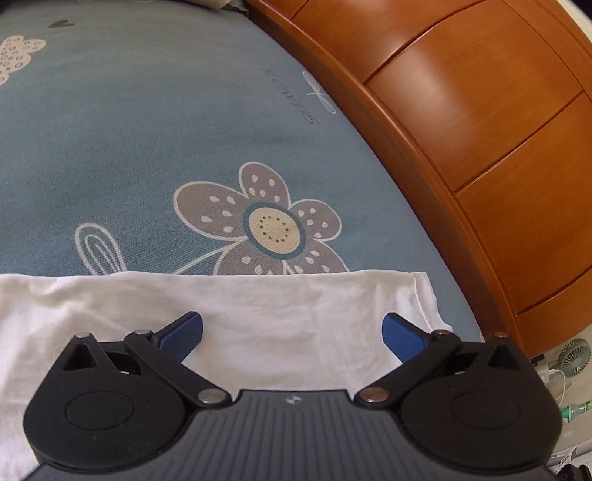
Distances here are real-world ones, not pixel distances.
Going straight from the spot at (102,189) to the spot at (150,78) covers 15.8 centimetres.
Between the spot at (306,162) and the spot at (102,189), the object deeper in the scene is the spot at (306,162).
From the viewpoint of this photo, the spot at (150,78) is 22.0 centimetres away.
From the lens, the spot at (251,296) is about 18.3 centimetres away.
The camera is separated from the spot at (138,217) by 16.1 centimetres.
